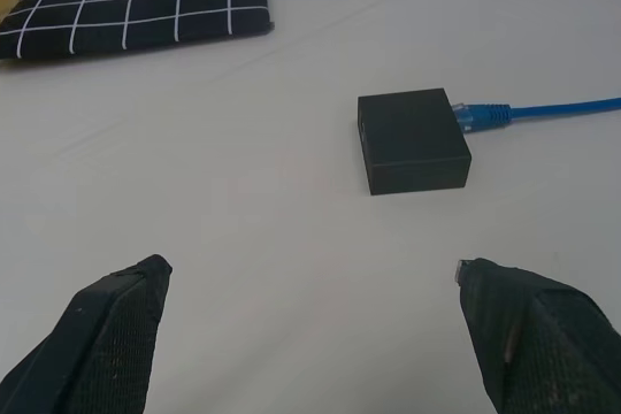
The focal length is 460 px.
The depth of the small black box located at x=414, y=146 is 0.203m.
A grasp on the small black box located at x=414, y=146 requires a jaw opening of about 0.044m.
